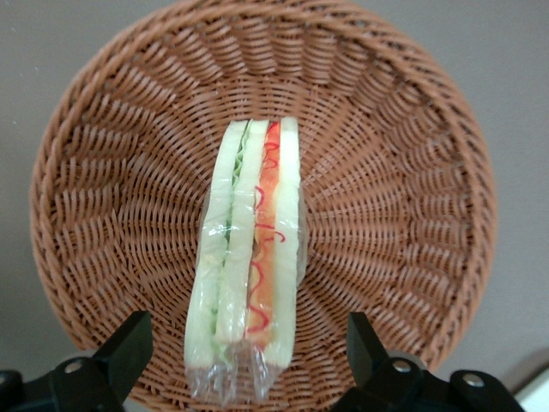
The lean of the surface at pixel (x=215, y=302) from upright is 49°.
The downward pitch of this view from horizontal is 80°.
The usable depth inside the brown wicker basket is 4.6 centimetres.
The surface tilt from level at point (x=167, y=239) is 2°.
